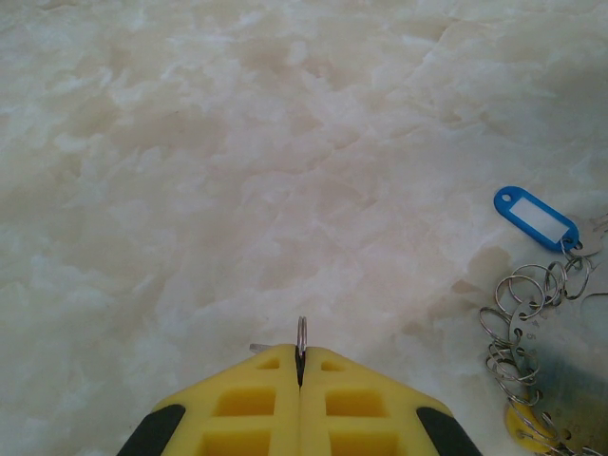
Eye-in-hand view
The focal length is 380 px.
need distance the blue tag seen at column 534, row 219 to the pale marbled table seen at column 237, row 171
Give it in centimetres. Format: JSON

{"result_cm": 17.9}

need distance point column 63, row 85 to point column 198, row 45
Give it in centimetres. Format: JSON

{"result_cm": 10.5}

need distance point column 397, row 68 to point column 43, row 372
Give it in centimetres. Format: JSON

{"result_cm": 29.0}

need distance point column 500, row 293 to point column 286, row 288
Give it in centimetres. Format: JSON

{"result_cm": 11.5}

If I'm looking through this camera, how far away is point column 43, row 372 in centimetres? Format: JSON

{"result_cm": 19.3}

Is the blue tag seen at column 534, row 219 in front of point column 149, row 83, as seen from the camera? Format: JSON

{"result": true}

